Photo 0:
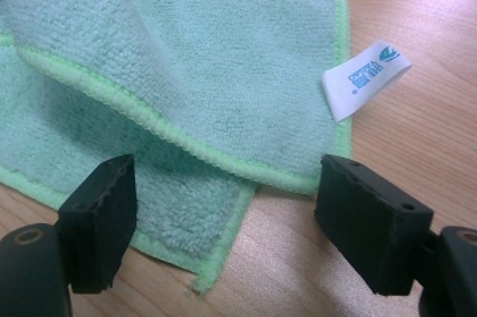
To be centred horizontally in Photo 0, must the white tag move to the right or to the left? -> left
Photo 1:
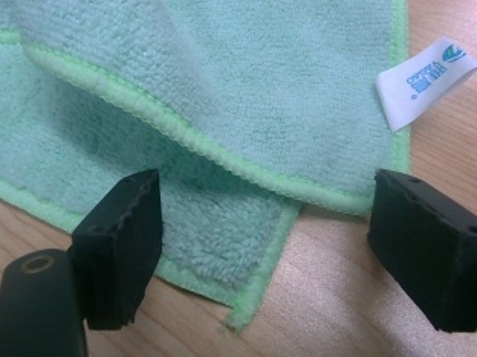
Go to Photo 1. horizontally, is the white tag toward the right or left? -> right
